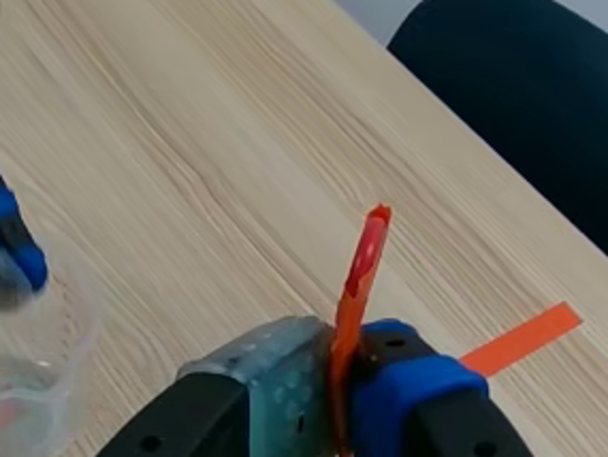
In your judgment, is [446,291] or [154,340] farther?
[446,291]

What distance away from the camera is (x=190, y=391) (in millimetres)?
101

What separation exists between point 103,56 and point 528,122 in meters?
0.312

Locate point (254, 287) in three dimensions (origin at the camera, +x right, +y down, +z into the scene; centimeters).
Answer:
(-2.8, 3.5, 49.7)

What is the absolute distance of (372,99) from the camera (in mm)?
646

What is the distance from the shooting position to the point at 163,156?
0.562 m

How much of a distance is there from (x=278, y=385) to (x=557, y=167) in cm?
55.5

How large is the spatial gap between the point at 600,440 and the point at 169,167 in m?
0.316

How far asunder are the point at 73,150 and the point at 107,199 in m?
0.047

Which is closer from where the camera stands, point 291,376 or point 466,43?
point 291,376

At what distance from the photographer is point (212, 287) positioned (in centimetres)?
49.2

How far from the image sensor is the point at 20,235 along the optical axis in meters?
0.264

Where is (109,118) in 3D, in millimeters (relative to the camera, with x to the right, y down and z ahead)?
(-125, -70, 580)

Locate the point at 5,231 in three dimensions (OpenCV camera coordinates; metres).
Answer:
(-0.087, 0.002, 0.261)

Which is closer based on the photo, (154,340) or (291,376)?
(291,376)

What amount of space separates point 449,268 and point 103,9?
1.080 ft

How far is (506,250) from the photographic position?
21.80 inches

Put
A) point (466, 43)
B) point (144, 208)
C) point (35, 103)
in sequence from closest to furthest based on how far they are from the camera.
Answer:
point (144, 208), point (35, 103), point (466, 43)

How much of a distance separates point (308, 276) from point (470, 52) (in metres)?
0.264

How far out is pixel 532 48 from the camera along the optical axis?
0.644m

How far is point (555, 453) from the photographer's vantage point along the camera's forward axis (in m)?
0.444

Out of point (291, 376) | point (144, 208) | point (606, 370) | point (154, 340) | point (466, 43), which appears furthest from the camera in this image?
point (466, 43)

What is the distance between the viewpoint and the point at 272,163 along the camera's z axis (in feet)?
1.891
